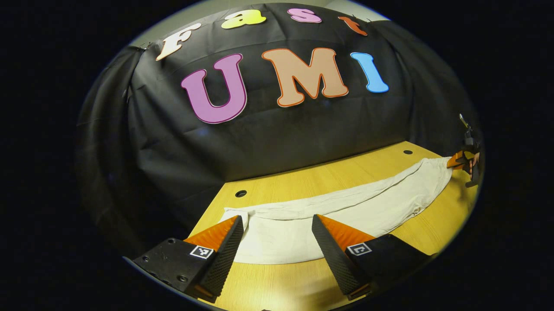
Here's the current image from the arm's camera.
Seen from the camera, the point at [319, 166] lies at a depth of 60.7 cm.
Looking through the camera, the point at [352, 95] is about 49.1 cm away.
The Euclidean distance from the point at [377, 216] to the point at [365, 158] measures 40.2 cm.
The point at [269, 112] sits 51.3 cm from the camera.
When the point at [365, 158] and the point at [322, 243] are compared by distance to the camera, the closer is the point at [322, 243].
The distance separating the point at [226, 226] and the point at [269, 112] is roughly 48.9 cm.
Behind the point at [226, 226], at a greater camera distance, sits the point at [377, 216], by 12.4 cm.
